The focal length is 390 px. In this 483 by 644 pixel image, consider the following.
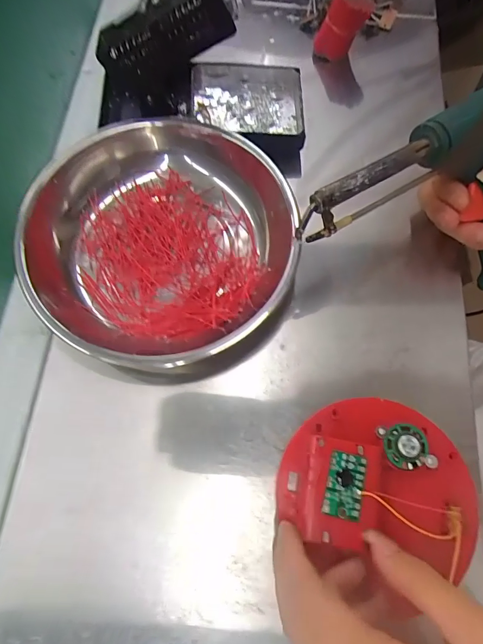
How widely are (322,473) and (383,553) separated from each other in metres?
0.05

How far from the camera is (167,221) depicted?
30.6 cm

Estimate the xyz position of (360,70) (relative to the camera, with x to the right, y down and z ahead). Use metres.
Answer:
(0.125, -0.264, 0.415)

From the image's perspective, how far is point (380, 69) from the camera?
419mm

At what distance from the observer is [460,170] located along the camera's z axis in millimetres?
260

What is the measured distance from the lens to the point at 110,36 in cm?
27.9

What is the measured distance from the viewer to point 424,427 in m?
0.27

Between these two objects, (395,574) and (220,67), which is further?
(220,67)

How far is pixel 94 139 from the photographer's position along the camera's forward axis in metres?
0.30

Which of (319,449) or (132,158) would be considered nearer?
(319,449)

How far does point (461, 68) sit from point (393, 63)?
1.966ft

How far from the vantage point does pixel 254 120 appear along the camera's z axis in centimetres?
33.3

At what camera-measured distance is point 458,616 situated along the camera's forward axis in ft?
0.58

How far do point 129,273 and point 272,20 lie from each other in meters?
0.31

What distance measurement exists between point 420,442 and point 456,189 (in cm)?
17.0

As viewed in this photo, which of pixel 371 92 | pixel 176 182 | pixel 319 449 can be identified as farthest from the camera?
pixel 371 92

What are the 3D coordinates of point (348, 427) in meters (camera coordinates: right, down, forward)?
(0.071, 0.070, 0.262)

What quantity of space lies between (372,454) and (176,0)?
1.021ft

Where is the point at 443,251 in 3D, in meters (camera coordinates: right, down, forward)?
(0.167, -0.058, 0.325)

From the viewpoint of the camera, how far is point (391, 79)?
0.43 m

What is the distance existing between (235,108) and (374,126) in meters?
0.23

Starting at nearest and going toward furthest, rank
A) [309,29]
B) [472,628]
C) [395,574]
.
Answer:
[472,628]
[395,574]
[309,29]

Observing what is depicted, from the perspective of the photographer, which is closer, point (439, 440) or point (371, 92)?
point (439, 440)
